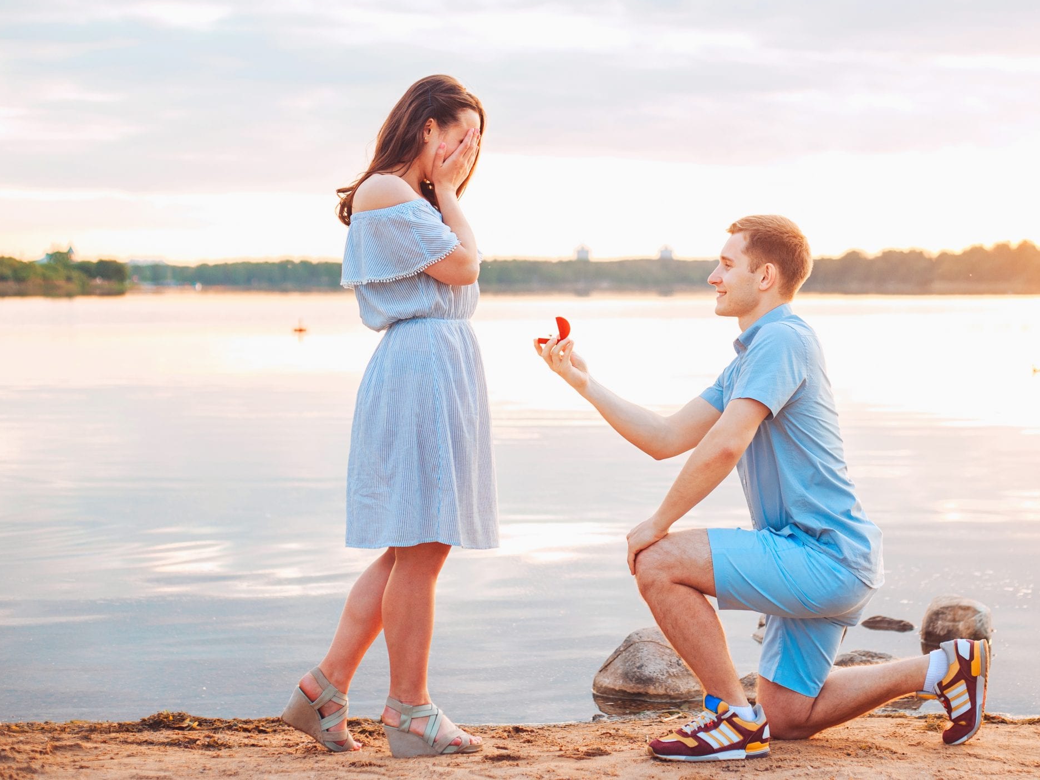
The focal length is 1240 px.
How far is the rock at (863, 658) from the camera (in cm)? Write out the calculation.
Opposite edges: (834, 661), (894, 656)
Real size ≈ 29.1 cm
Size in the image = √((894 − 834)² + (661 − 656)²) = 60 px
Depth = focal length × real size ÷ size in the image = 1240 × 29.1 ÷ 60 = 601.4 cm
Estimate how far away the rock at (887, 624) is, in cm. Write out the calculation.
Opposite edges: (861, 622), (914, 627)
Real size ≈ 29.7 cm
Size in the image = √((914 − 861)² + (627 − 622)²) = 53 px
Depth = focal length × real size ÷ size in the image = 1240 × 29.7 ÷ 53 = 694.9 cm
